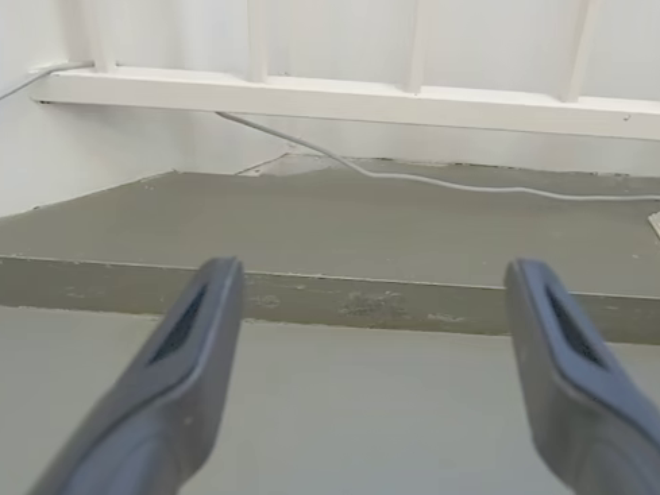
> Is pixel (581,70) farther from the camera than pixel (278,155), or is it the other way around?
pixel (278,155)
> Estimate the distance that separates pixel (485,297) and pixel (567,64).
30.1 centimeters
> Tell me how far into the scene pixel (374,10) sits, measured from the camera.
99.9 centimeters
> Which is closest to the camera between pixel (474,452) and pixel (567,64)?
pixel (474,452)
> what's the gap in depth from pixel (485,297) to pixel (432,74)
24.7 centimeters
